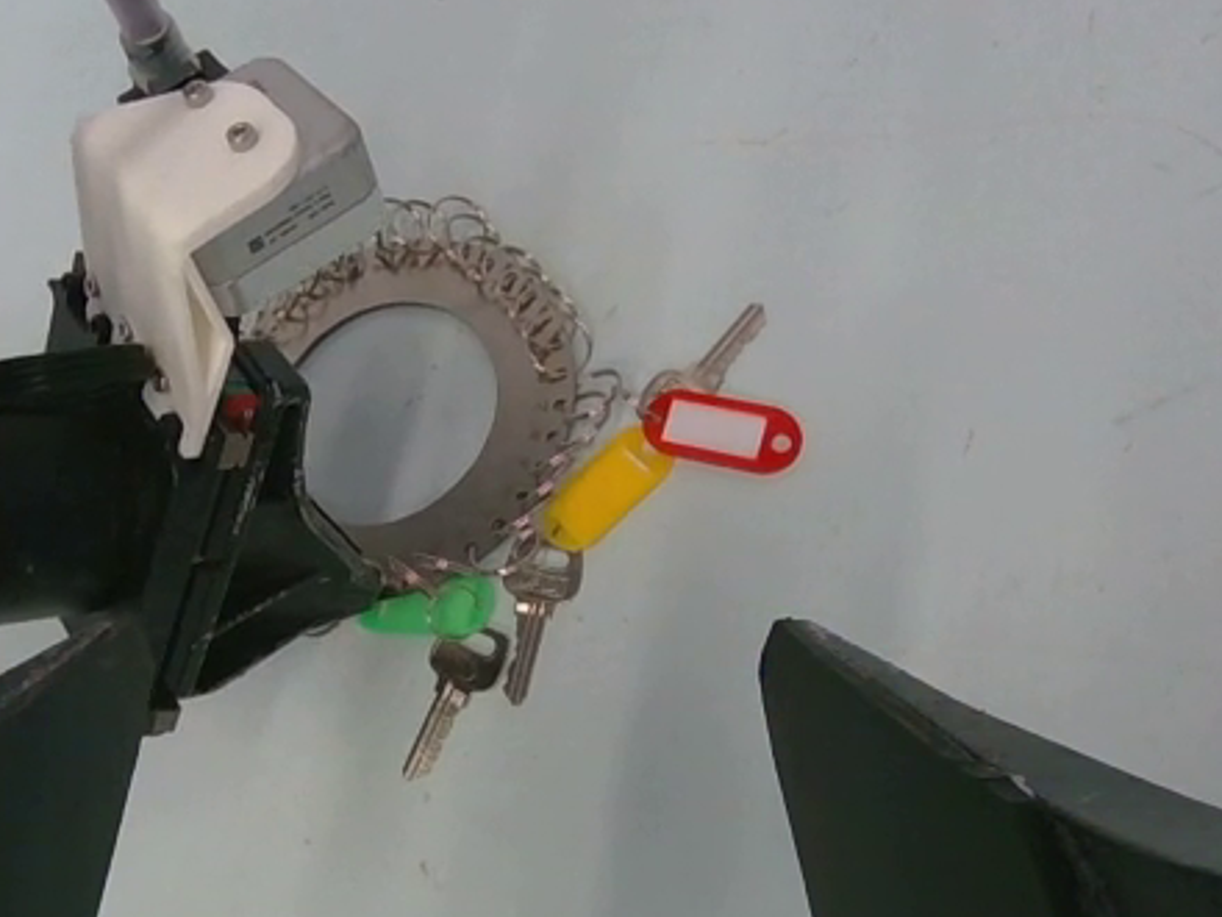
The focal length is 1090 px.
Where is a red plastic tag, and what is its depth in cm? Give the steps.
Location: (692, 426)
Endpoints: (645, 414), (799, 448)
Size in pixels = √((799 − 645)² + (448 − 414)²) = 158 px
Physical size ≈ 4.8 cm
Distance = focal length × physical size ÷ size in pixels = 1090 × 4.8 ÷ 158 = 33.1 cm
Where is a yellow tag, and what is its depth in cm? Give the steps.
Location: (626, 471)
Endpoints: (550, 542), (651, 447)
Size in pixels = √((651 − 550)² + (542 − 447)²) = 139 px
Physical size ≈ 4.3 cm
Distance = focal length × physical size ÷ size in pixels = 1090 × 4.3 ÷ 139 = 33.7 cm
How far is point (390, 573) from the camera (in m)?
0.355
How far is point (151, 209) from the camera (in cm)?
20.1
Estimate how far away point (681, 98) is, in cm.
38.3
